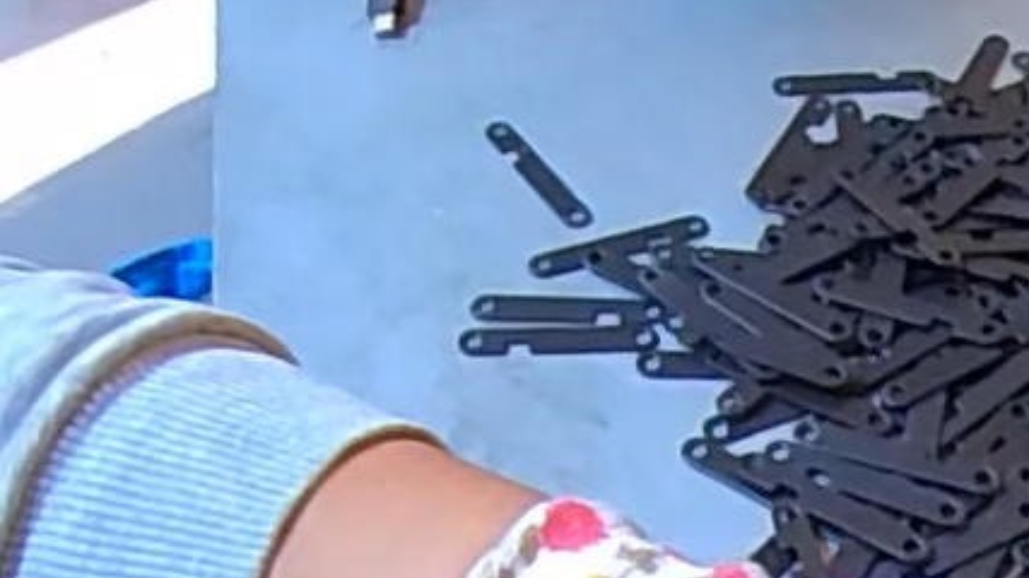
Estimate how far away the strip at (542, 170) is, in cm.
44.6
